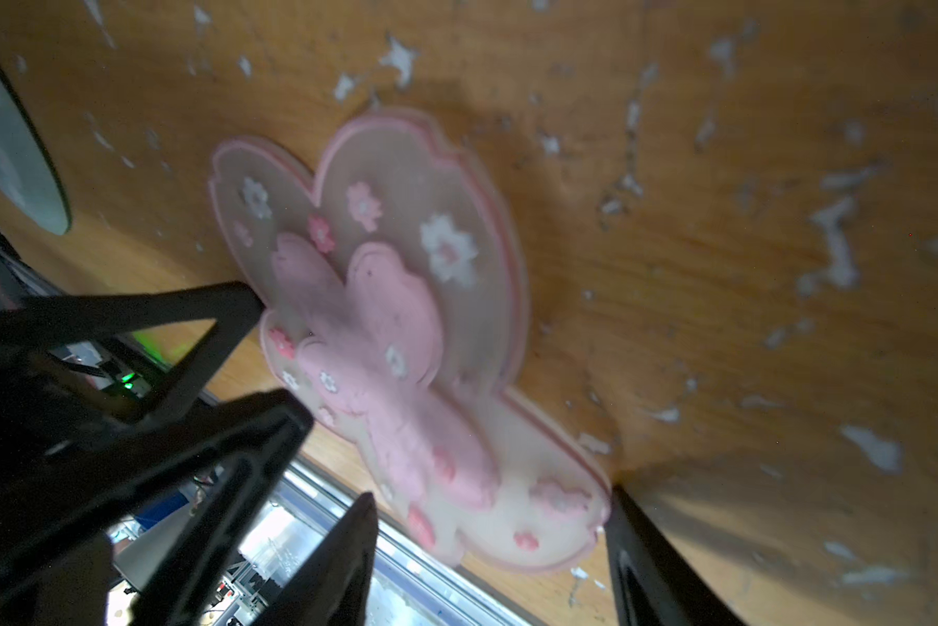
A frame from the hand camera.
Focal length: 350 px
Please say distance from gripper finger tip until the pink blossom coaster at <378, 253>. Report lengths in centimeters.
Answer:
~7.0 centimetres
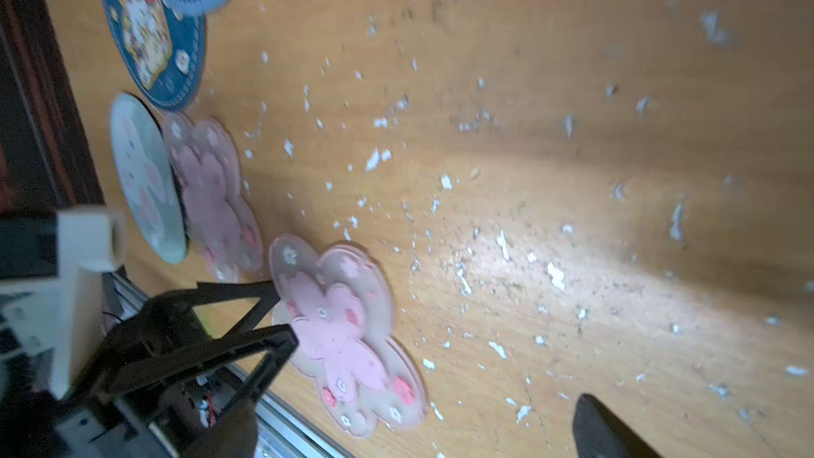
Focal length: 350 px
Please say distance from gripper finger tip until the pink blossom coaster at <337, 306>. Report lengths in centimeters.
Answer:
~14.7 centimetres
